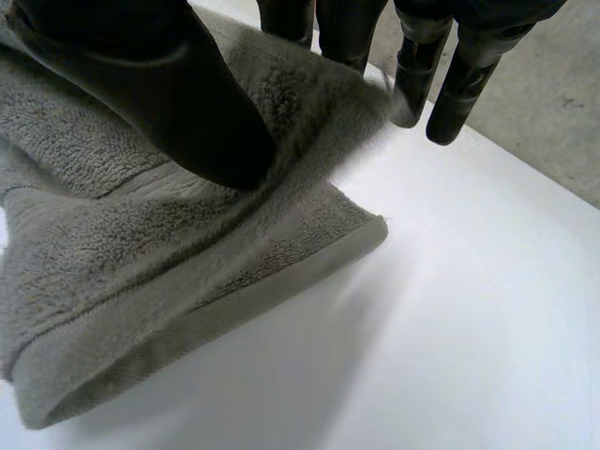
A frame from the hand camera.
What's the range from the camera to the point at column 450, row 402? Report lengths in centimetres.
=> 23.4 cm.
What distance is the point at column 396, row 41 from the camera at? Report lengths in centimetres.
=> 65.5 cm.
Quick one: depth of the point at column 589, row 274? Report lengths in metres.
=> 0.406 m.
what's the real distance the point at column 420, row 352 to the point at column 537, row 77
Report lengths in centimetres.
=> 52.3 cm.
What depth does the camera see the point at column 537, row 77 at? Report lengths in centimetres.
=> 56.3 cm.
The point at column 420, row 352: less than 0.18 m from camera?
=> No.
